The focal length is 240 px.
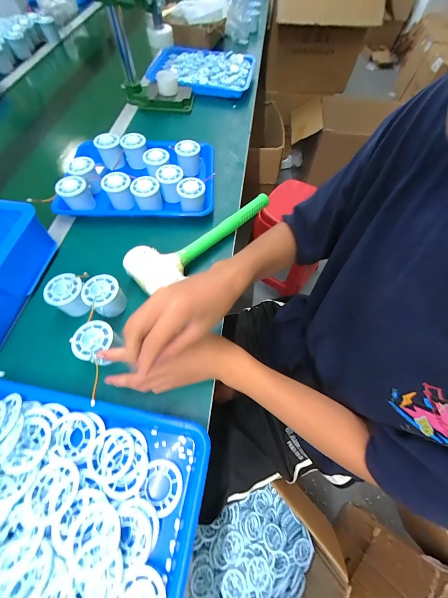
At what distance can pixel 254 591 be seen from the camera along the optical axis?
567 mm

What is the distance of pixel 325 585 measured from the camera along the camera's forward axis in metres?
0.561

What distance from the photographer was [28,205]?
0.400 meters

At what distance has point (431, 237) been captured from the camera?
20.8 cm

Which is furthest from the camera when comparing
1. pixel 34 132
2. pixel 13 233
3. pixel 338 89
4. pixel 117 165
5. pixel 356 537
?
pixel 338 89

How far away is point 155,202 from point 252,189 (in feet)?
2.980

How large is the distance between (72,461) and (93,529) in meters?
0.078

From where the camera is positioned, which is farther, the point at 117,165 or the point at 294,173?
the point at 294,173

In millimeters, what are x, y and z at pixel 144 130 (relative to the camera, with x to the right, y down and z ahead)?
(-237, -503, 705)

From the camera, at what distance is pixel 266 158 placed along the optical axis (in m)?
1.146

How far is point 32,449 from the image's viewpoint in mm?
302

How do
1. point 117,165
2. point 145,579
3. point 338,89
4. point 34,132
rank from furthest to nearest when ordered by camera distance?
point 338,89 → point 34,132 → point 117,165 → point 145,579

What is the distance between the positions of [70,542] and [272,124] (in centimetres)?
174.3

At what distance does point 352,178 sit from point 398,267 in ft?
0.418

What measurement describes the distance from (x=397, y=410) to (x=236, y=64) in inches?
40.45

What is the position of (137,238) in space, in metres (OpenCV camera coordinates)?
(-0.192, -0.135, 0.526)

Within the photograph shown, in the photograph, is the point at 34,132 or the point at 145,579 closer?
the point at 145,579

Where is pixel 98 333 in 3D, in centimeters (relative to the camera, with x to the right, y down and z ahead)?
(-18.6, 5.2, 35.0)

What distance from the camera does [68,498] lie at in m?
0.273

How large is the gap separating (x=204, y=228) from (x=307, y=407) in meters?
0.420

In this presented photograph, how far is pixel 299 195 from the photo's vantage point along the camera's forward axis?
1.030m

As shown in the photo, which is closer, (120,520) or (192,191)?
(120,520)

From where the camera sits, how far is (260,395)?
1.071 ft
